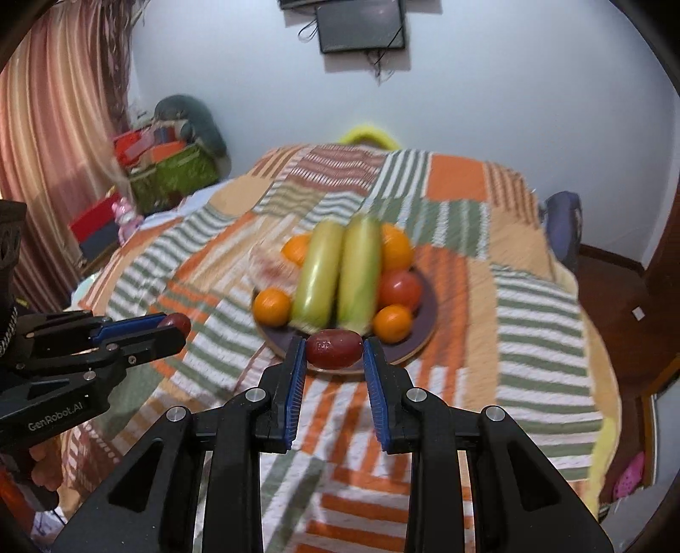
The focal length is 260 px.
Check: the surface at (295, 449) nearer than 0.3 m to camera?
yes
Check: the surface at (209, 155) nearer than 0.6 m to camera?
no
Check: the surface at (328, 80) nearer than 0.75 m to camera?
no
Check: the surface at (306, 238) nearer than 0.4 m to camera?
yes
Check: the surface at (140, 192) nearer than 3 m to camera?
yes
